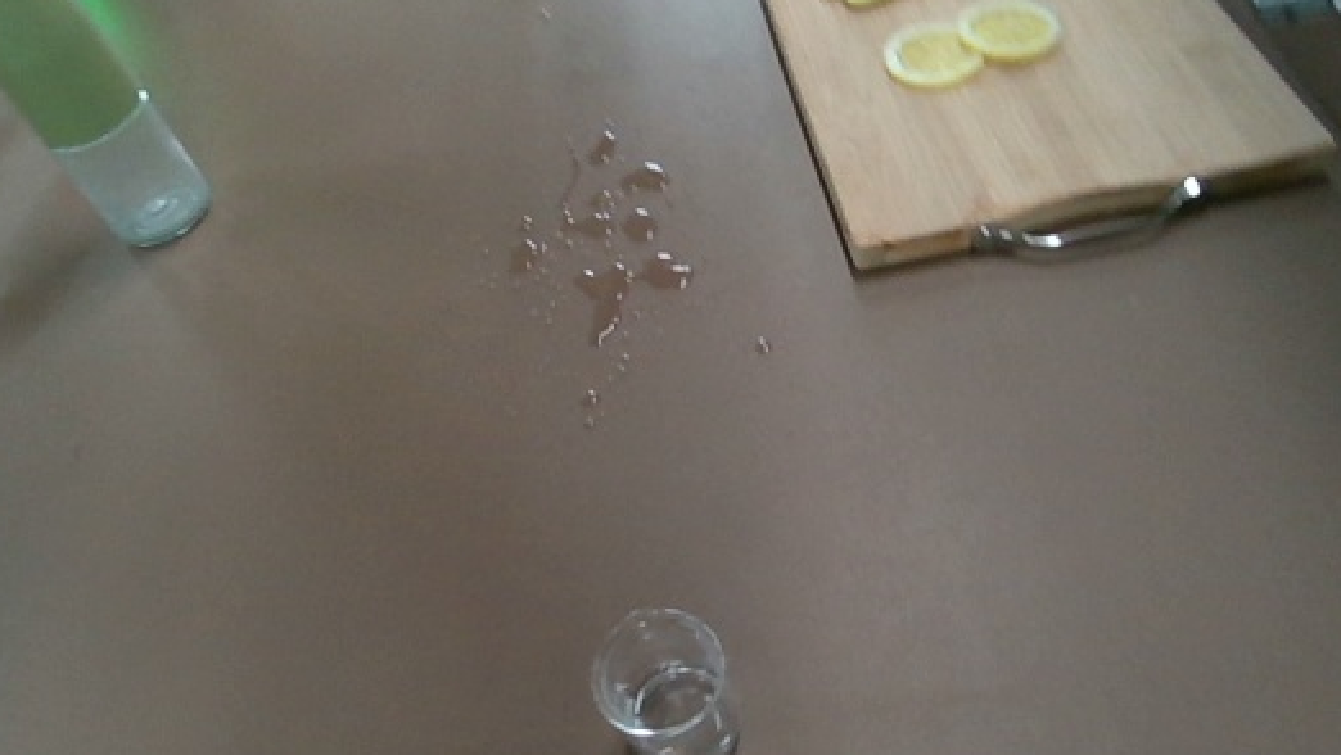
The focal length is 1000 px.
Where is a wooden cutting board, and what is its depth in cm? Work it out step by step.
Pixel: (1152, 96)
Opposite edges: (804, 122), (1221, 10)
Size in the image = sqrt((1221 - 804)^2 + (122 - 10)^2) = 432 px
True size: about 24.2 cm
Distance = focal length * true size / size in the image = 1000 * 24.2 / 432 = 56.0 cm
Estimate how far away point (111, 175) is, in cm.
63.5
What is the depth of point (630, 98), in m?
0.661
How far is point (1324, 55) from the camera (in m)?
0.542
